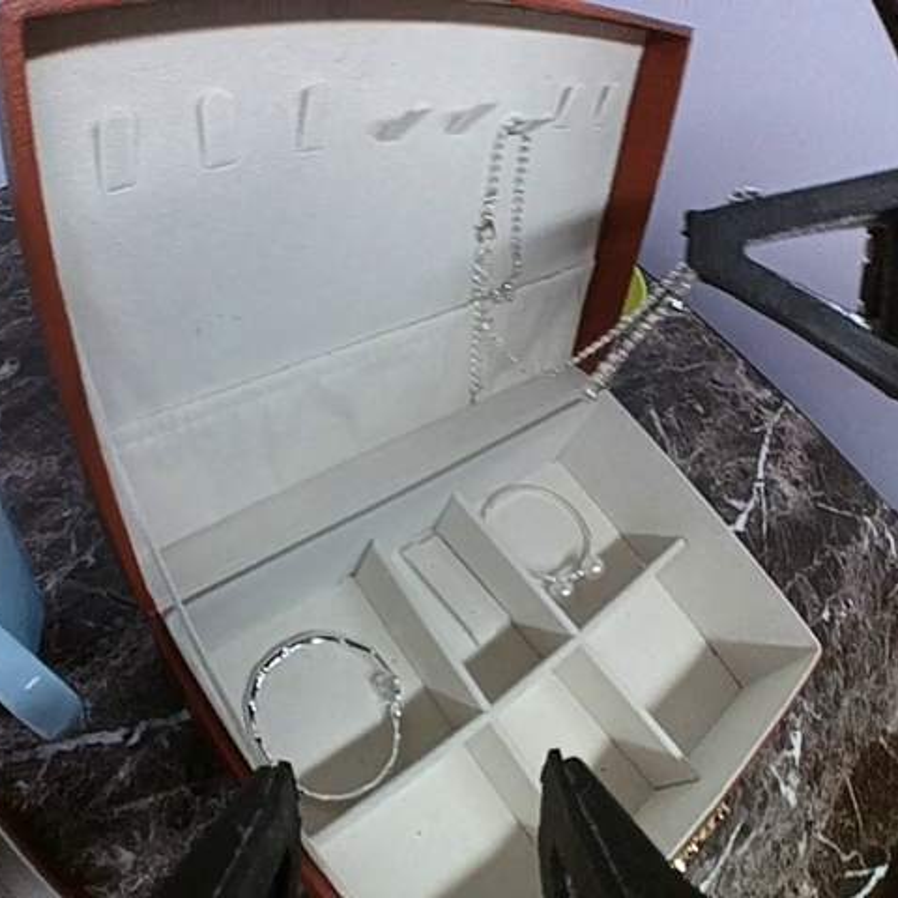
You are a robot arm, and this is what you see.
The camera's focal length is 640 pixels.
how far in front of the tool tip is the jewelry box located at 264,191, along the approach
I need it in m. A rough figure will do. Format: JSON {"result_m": 0.10}
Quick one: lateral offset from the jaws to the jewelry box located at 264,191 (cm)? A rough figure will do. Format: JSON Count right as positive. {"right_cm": -4}
